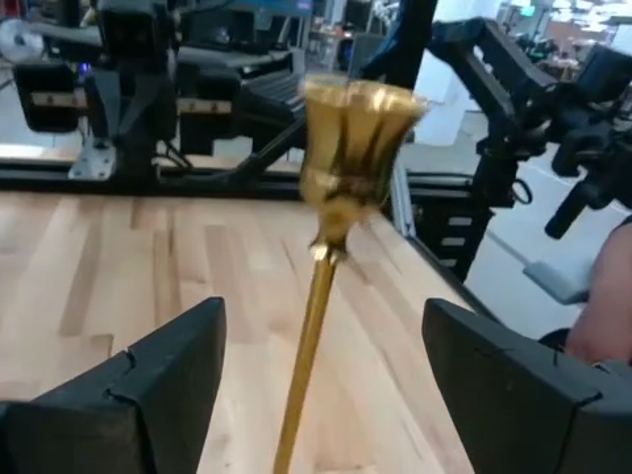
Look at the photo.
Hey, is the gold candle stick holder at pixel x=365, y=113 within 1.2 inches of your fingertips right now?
No

